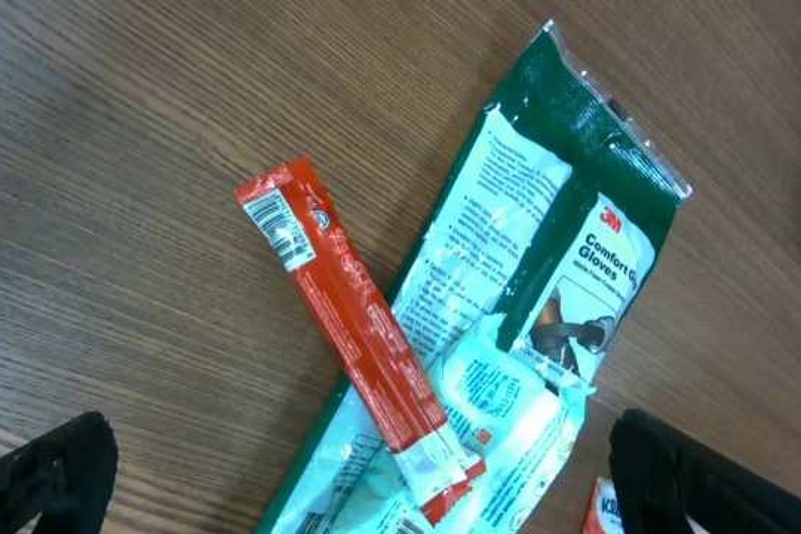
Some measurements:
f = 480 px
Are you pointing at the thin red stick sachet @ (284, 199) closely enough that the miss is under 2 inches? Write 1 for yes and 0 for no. 1
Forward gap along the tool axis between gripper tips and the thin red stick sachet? Approximately 4.4 inches.
